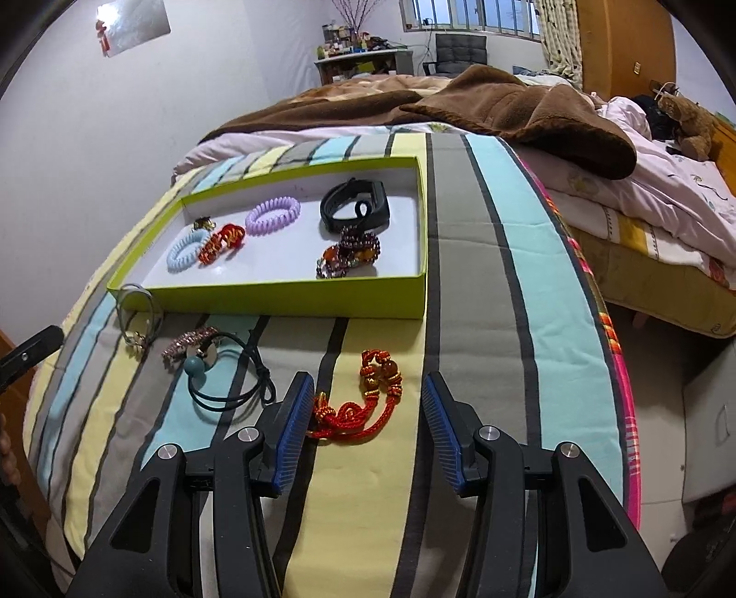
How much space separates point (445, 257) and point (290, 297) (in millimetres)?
103

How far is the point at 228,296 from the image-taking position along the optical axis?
0.16 meters

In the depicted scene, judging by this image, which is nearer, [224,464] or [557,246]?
[224,464]

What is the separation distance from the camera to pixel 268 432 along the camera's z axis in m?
0.08

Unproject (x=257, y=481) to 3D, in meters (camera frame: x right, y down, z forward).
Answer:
(-0.029, 0.047, 0.062)

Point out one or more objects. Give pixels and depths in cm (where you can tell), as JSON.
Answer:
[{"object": "floor", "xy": [663, 414]}, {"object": "black band", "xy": [353, 204]}, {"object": "purple coil tie", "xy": [273, 215]}, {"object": "green tray", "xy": [275, 299], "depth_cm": 15.5}, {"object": "teal bead", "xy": [195, 366], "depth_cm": 14.3}, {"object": "pink sparkly band", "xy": [189, 342]}]

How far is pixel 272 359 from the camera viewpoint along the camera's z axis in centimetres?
15.2

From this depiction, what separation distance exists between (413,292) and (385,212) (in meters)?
0.09

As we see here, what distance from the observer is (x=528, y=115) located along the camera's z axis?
15.22 inches

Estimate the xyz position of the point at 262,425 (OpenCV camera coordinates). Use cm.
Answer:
(-3.4, 3.8, 8.3)

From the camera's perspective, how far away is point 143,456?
0.12 metres

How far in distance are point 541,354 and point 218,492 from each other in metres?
0.15

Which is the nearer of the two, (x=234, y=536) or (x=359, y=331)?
(x=234, y=536)

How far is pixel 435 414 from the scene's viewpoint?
95 mm

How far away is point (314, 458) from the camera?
0.12 meters

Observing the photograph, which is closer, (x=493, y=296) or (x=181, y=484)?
(x=181, y=484)

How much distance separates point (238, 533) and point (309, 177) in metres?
0.27

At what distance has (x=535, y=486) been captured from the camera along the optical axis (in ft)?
0.20
